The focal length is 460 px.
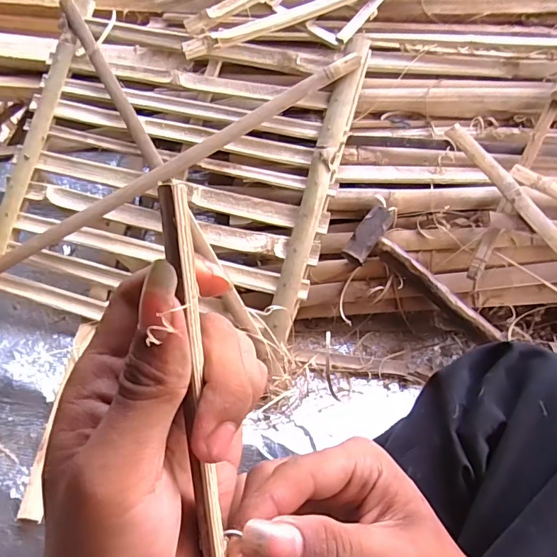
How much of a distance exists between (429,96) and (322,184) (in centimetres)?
20.4

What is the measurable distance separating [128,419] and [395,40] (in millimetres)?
715

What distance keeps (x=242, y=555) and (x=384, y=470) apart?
75 millimetres

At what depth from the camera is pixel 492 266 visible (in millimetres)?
595

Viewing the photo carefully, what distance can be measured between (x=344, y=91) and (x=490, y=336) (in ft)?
1.230

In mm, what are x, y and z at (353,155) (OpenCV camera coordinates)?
(106, -174, 645)

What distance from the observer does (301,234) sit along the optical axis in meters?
0.606

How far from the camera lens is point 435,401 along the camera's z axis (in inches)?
18.22

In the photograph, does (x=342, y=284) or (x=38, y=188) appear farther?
(x=38, y=188)

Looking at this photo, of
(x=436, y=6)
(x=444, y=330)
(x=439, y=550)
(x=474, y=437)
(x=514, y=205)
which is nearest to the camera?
(x=439, y=550)

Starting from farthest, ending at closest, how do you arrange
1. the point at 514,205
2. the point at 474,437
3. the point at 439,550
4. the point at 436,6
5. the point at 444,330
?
1. the point at 436,6
2. the point at 444,330
3. the point at 514,205
4. the point at 474,437
5. the point at 439,550

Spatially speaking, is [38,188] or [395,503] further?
[38,188]

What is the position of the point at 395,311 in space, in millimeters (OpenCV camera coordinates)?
(159, 45, 620)

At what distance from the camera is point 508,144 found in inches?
23.80

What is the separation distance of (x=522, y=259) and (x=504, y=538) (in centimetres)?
34.1

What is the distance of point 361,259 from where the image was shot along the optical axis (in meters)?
0.595

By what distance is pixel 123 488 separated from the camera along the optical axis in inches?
5.04

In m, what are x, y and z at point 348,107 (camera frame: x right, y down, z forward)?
(0.096, -0.235, 0.627)

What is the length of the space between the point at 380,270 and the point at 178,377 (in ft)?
1.646

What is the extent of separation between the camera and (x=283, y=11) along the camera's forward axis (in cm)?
65.6

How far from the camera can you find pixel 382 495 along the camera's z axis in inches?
7.88

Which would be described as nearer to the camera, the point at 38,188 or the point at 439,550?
the point at 439,550

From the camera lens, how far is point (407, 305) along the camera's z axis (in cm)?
62.9
